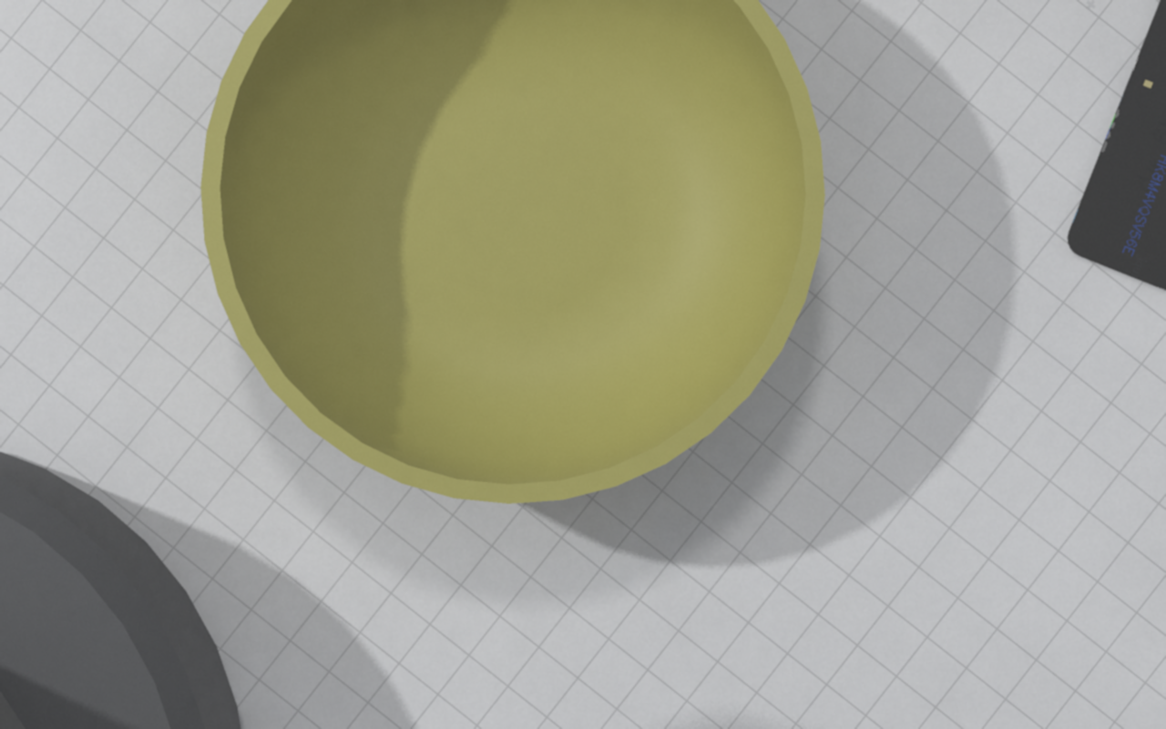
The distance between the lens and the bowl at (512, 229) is 332 mm.
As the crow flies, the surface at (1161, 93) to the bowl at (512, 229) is 112 mm.
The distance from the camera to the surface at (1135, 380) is 335 mm.
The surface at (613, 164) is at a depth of 332 mm.
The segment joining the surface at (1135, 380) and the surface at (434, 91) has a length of 127 mm.
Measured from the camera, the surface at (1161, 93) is 335 mm away.
